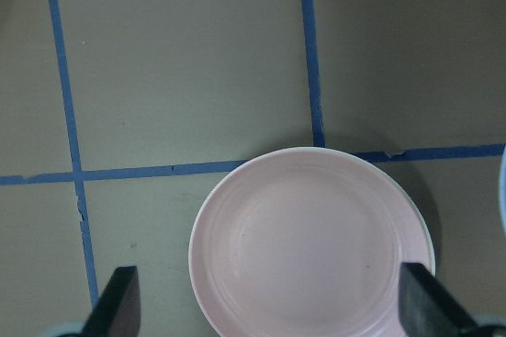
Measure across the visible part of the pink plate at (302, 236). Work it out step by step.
True size ≈ 20.2 cm
Edge pixels: (190, 243), (431, 243)
Apparent size = 431 − 190 = 241 px
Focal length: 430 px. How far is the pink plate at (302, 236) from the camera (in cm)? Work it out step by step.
Distance = focal length × true size ÷ apparent size = 430 × 20.2 ÷ 241 = 36.0 cm
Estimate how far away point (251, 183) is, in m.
0.383
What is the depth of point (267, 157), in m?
0.365
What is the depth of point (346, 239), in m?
0.382
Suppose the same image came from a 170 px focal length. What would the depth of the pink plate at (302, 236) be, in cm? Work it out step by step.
Distance = focal length × true size ÷ apparent size = 170 × 20.2 ÷ 241 = 14.2 cm
